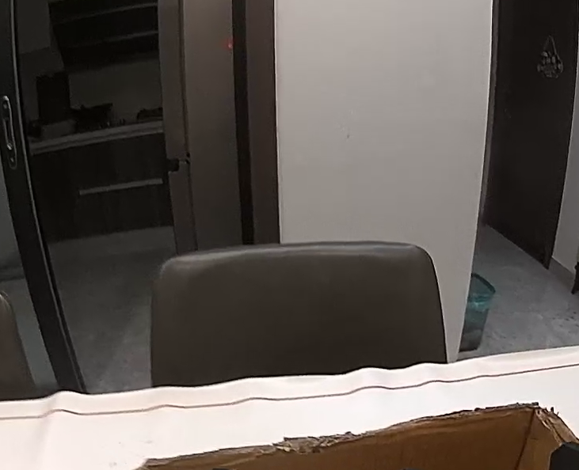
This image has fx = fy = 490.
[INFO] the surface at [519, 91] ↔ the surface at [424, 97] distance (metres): 2.2
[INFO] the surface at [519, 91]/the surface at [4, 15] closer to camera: surface at [4, 15]
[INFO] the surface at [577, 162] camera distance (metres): 2.4
